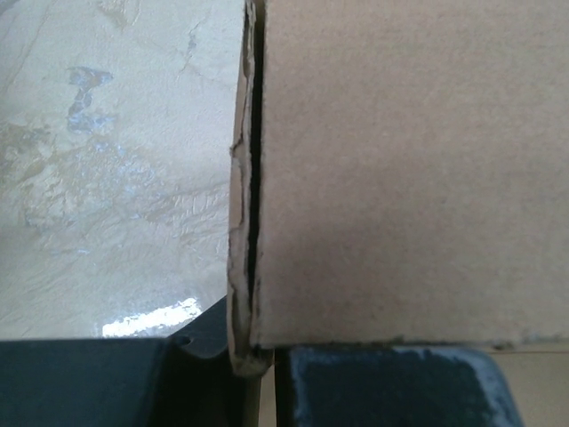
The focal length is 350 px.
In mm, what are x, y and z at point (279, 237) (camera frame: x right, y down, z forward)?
(-2, 4, 62)

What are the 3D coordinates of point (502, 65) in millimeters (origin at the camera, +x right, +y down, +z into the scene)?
(43, -31, 70)

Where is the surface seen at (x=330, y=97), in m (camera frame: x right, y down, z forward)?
(0.008, -0.023, 0.068)

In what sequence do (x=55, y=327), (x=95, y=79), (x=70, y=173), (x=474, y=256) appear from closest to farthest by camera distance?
(x=474, y=256), (x=55, y=327), (x=70, y=173), (x=95, y=79)

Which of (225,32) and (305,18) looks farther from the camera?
(225,32)

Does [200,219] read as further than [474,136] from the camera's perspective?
Yes

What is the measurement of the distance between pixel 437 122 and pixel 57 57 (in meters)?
0.299

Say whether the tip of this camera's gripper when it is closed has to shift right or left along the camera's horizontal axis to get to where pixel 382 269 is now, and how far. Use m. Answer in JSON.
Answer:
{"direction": "right", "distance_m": 0.024}

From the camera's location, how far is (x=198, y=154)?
24.3 centimetres

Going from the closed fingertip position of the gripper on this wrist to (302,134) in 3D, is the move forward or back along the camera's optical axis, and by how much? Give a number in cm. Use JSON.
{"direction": "back", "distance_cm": 8.1}

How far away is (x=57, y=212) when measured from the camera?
0.224 metres

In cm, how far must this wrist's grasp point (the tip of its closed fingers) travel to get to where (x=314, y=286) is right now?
9.1

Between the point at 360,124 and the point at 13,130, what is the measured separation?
10.75 inches

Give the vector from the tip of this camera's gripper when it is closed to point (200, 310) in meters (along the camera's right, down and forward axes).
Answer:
(-0.047, 0.033, 0.063)

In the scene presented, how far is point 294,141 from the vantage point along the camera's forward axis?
0.219 ft

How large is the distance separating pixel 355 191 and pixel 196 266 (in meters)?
0.175

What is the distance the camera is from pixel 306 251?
0.061m

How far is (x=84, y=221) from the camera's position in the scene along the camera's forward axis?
22.4cm

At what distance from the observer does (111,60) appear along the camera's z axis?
10.30 inches

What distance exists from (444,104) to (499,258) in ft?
0.102

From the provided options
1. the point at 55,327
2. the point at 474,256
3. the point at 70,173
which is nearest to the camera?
the point at 474,256

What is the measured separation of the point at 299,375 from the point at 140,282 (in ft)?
0.679

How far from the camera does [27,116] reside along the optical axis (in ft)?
0.798

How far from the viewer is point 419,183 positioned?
6.5cm

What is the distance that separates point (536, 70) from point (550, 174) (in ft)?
0.073

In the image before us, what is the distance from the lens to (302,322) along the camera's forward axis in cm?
5.8
